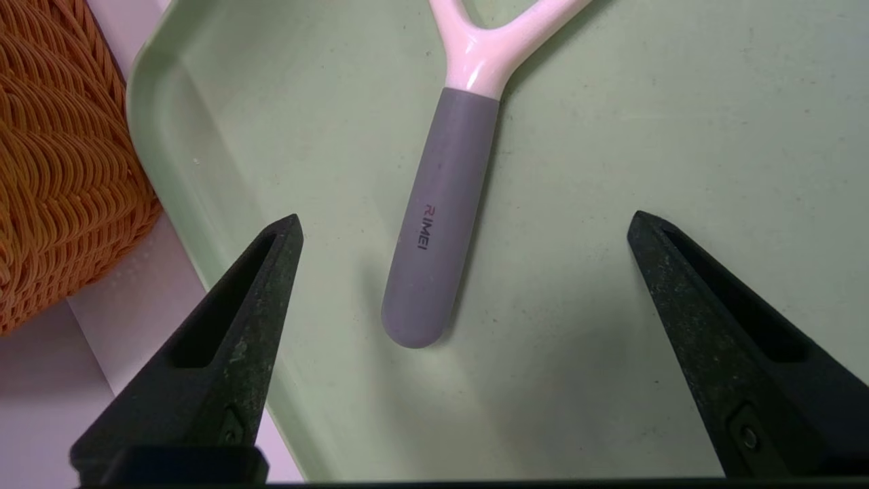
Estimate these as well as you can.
how big is the grey handle lengthwise
I need it in cm.
~8.1 cm.
How wide should I open the fingers to get around the grey handle? I need it in cm.
~2.1 cm.
Which has the larger distance to the camera, the dark brown woven wicker basket or the grey handle?
The dark brown woven wicker basket.
